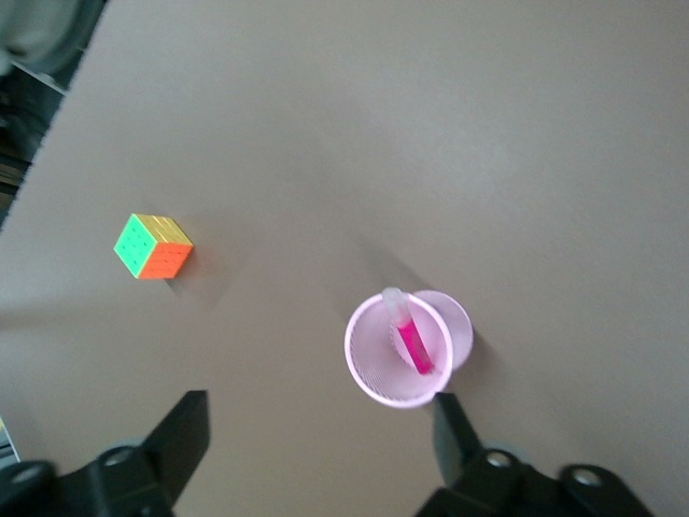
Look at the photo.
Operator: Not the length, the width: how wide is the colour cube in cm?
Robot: 8.5
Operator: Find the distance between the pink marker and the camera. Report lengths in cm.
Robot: 35.3
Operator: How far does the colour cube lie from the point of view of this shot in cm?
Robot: 50.5
